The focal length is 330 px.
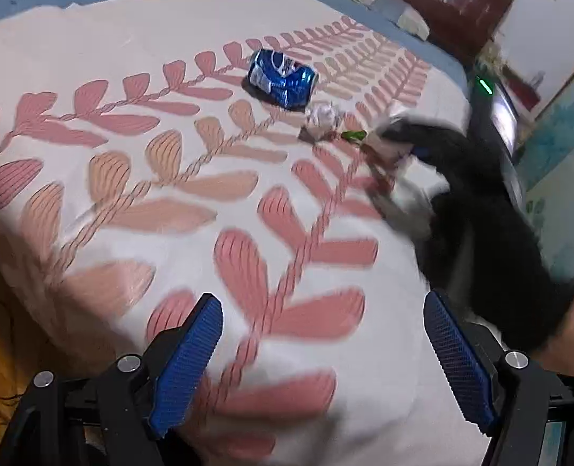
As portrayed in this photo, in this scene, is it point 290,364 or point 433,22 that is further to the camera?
point 433,22

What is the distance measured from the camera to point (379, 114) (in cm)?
51.1

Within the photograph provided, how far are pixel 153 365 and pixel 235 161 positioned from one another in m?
0.217

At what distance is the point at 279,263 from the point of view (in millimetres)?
198

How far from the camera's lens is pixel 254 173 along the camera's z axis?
271 mm

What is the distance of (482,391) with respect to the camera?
0.064 metres

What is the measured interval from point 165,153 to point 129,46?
0.233 metres

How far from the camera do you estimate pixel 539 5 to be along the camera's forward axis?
1100mm

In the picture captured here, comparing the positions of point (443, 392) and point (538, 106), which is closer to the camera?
point (443, 392)

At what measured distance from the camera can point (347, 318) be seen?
0.603 feet

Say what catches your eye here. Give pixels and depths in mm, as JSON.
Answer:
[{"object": "small green scrap", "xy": [354, 136], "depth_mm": 389}, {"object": "white leaf-patterned bedspread", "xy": [161, 172], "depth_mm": 224}, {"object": "crumpled white paper", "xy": [324, 113], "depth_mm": 377}, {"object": "crushed blue can", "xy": [282, 78], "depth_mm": 389}]

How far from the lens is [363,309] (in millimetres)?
195

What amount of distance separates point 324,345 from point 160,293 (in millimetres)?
88

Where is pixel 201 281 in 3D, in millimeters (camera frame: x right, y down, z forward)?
(-45, 25, 168)

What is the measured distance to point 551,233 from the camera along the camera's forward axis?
3.320ft

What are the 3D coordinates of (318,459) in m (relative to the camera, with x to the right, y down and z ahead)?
(0.015, 0.131, 0.156)

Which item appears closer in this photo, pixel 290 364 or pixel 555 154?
pixel 290 364

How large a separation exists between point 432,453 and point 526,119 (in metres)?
1.859
